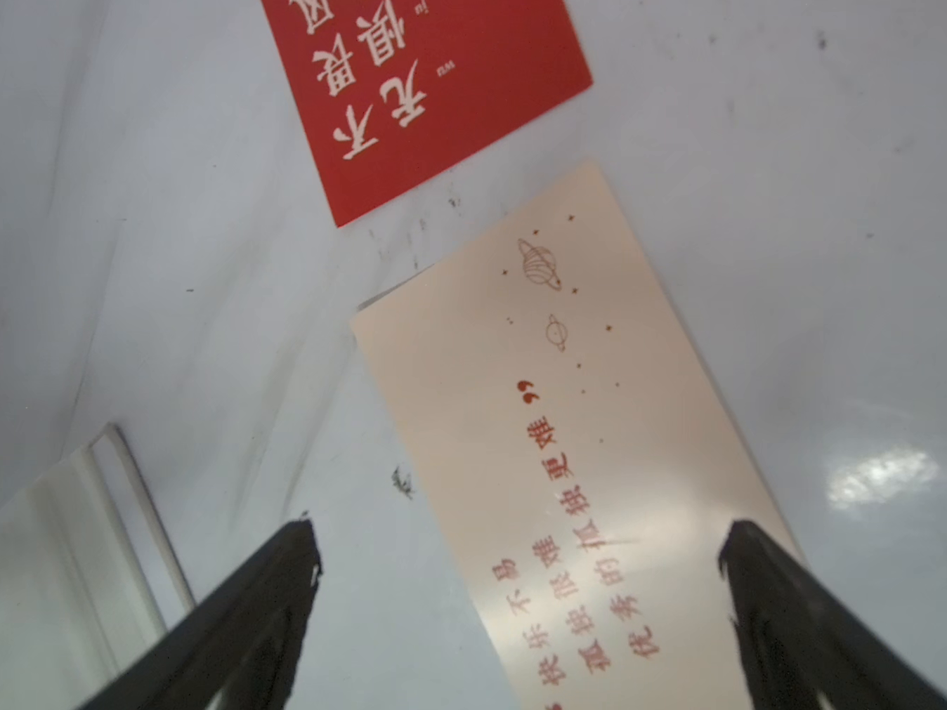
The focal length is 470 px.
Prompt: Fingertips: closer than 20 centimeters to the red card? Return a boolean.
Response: true

